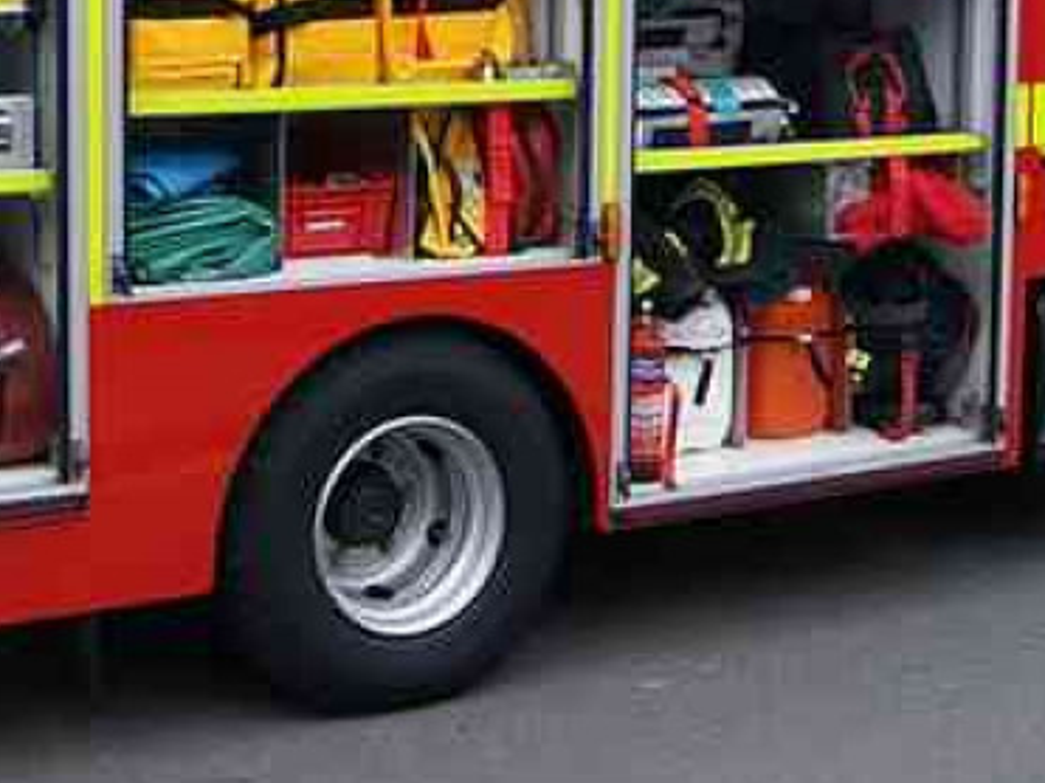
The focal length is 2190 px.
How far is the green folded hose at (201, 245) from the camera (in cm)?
483.2
